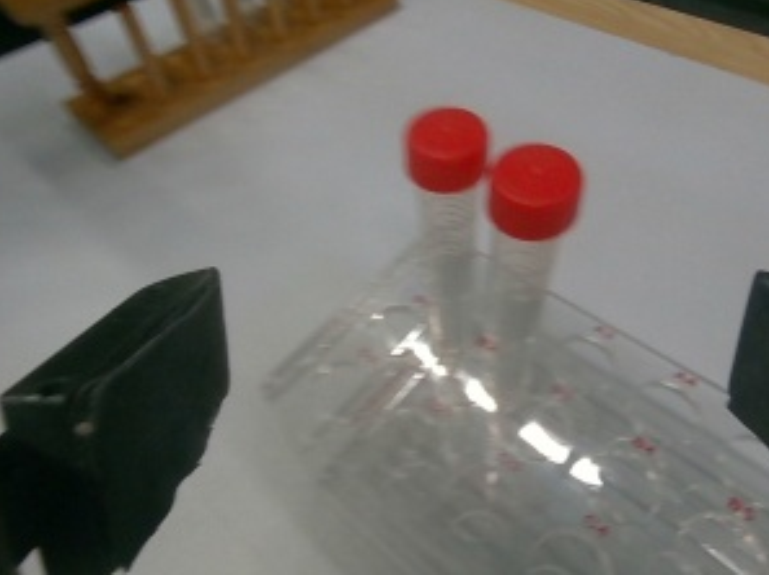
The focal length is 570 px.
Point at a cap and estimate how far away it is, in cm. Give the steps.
Location: (537, 172)
Edge pixels: (535, 143), (535, 239)
Size in pixels = 239 − 143 = 96 px
Physical size ≈ 2.2 cm
Distance from the camera = focal length × physical size ÷ size in pixels = 570 × 2.2 ÷ 96 = 13.1 cm
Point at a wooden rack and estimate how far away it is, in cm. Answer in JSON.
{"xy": [236, 50], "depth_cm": 36.8}
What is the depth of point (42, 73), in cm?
41.1
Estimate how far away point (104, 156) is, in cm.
34.2
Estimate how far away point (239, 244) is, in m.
0.288
